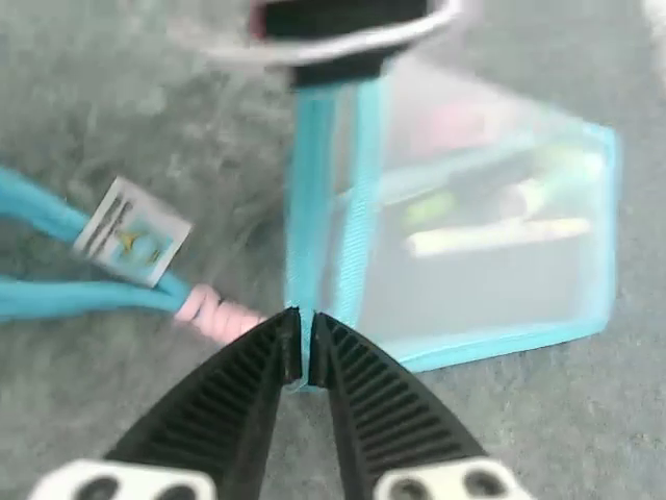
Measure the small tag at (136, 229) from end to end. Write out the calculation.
Physical size ≈ 3.1 cm
Endpoints: (111, 271), (156, 199)
Size in the image = √((156 - 111)² + (271 - 199)²) = 85 px
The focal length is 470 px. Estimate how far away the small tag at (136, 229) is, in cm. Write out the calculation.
Distance from the camera = focal length × physical size / size in the image = 470 × 3.1 / 85 = 17.1 cm
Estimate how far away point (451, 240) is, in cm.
25.7
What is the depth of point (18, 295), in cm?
15.3
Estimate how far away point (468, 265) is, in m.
0.261
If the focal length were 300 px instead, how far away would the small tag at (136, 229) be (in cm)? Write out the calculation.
Distance from the camera = focal length × physical size / size in the image = 300 × 3.1 / 85 = 10.9 cm
